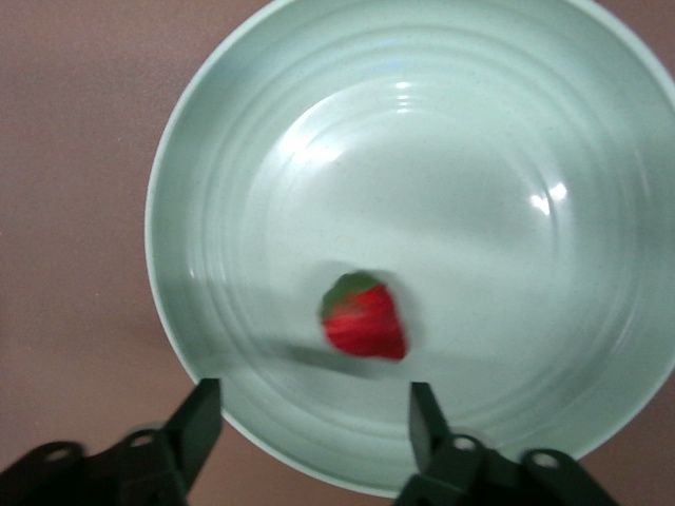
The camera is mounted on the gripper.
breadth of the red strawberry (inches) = 1.2
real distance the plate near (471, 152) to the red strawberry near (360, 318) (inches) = 3.1
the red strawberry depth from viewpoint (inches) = 6.5
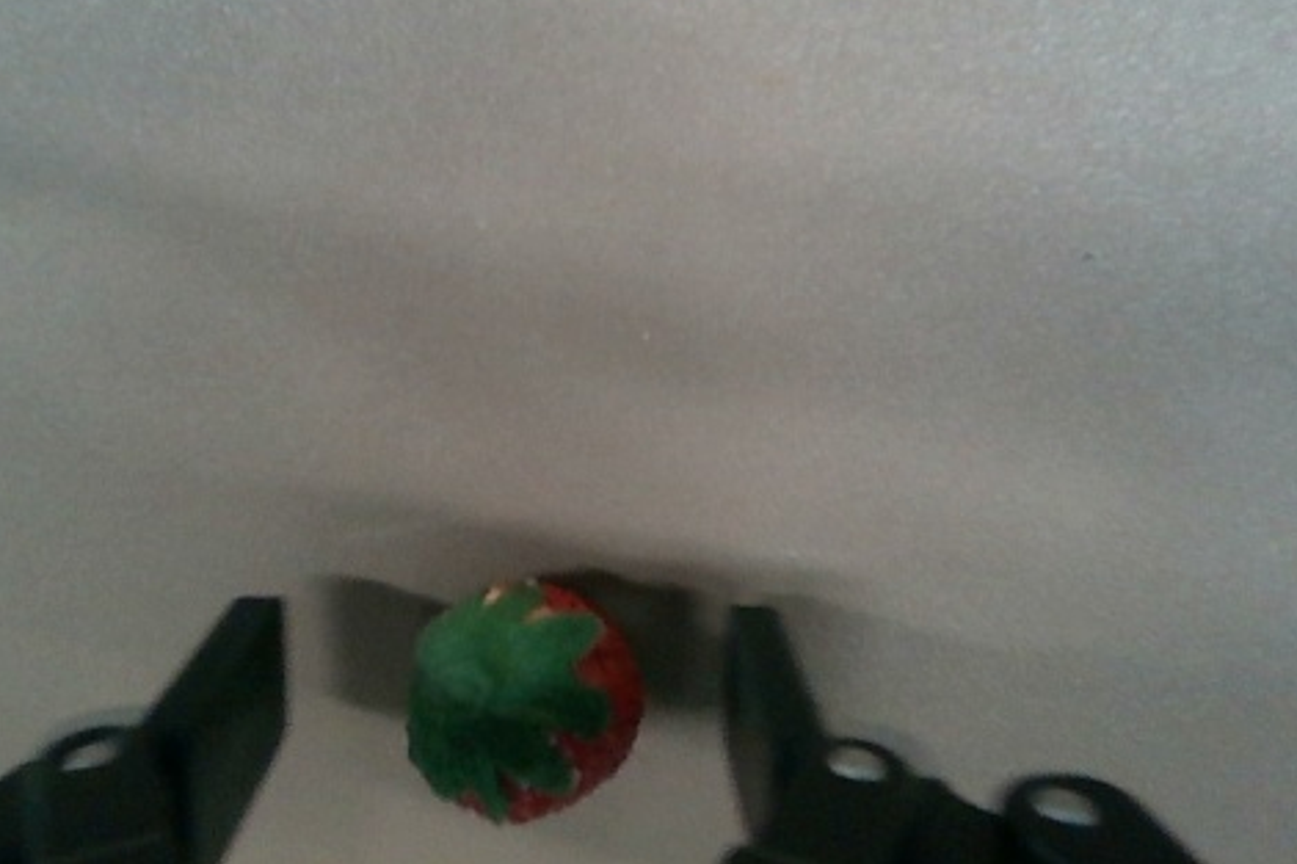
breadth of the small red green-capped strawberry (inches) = 1.3
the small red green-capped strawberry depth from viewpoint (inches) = 5.4
